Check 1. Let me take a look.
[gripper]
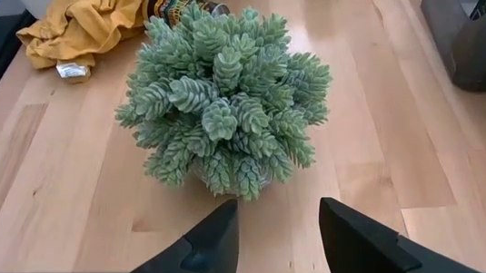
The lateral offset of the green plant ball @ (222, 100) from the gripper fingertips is 0.026 m to the left.
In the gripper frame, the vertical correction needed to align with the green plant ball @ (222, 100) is 0.029 m up.
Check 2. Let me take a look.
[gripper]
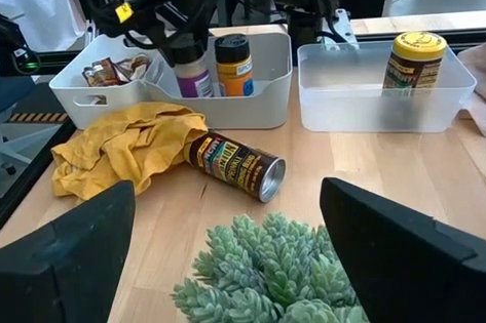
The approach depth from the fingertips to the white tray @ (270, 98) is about 0.316 m.
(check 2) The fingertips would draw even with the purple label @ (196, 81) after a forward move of 0.357 m.
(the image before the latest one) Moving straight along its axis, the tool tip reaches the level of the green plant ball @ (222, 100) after 0.080 m.
